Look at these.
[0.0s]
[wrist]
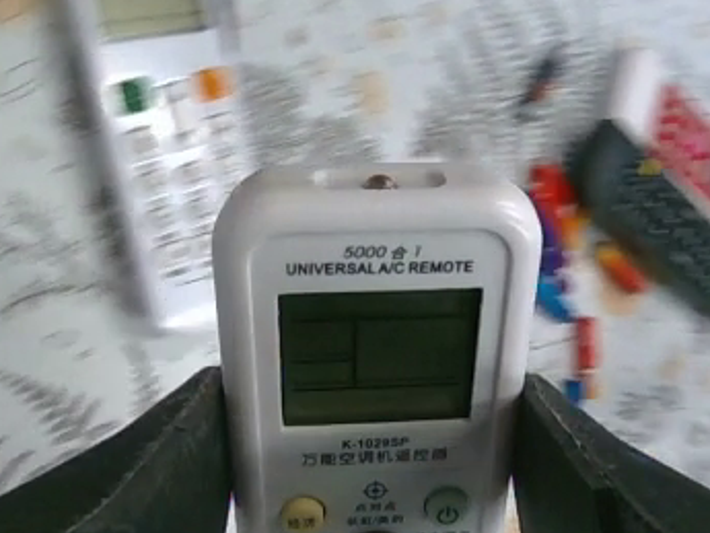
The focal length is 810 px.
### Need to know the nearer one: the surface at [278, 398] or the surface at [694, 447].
The surface at [278, 398] is closer to the camera.

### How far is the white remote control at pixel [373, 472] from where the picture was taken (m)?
Maybe 0.135 meters.

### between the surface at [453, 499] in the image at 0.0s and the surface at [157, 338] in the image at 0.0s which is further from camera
Farther: the surface at [157, 338] in the image at 0.0s

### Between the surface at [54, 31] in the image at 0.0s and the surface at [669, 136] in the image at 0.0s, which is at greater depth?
It's the surface at [669, 136] in the image at 0.0s.

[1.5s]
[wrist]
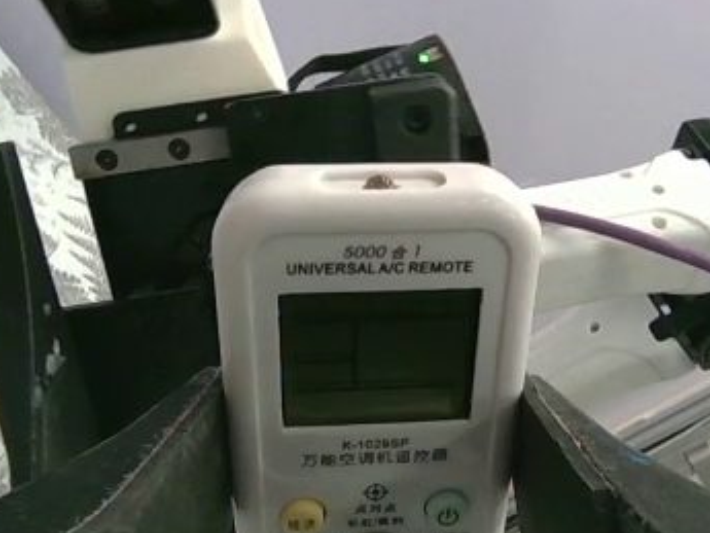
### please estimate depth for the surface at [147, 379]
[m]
It's about 0.234 meters away.

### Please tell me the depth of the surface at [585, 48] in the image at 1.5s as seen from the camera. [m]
It's roughly 0.726 meters from the lens.

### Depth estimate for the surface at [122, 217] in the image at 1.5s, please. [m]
About 0.229 meters.

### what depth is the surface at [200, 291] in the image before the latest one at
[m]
0.259 meters from the camera.

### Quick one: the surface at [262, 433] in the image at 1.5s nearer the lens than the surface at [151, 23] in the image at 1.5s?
yes

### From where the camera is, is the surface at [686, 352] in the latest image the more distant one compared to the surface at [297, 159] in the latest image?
yes

